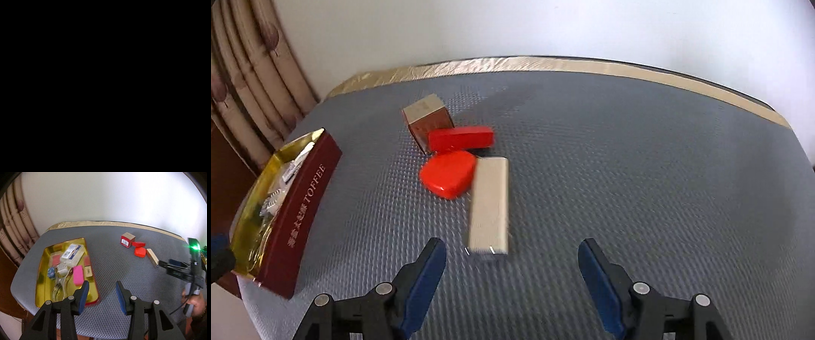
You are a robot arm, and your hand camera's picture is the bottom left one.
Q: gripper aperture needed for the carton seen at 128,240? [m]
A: About 0.050 m.
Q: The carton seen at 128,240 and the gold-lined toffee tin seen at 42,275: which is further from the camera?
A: The farther one is the carton.
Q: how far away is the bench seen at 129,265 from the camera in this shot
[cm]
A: About 25.8 cm from the camera.
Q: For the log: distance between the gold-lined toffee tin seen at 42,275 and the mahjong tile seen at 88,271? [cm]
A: About 16.3 cm, straight-line.
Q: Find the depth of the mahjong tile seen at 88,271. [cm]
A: Maybe 22.3 cm.
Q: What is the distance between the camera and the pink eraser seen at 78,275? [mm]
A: Roughly 221 mm.
